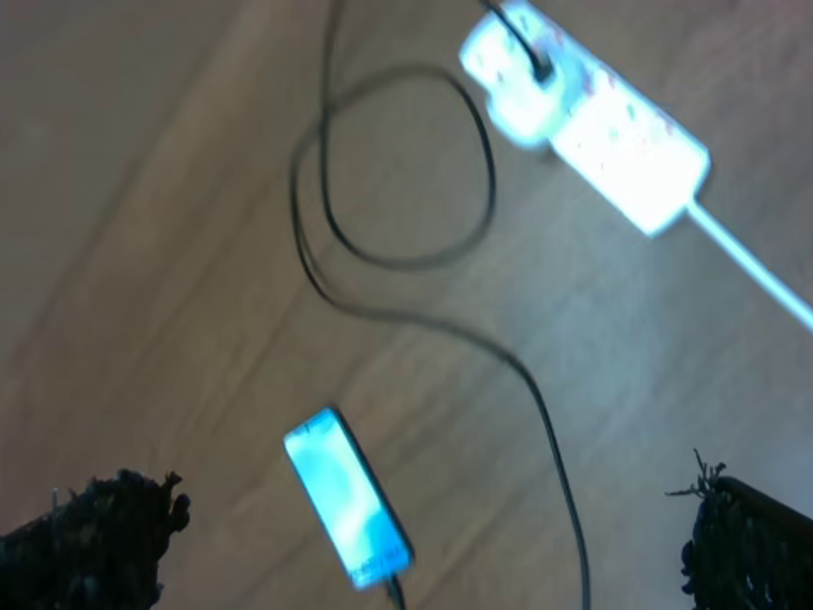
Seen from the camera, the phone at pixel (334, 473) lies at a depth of 0.524 m.
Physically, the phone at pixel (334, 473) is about 0.163 m in length.
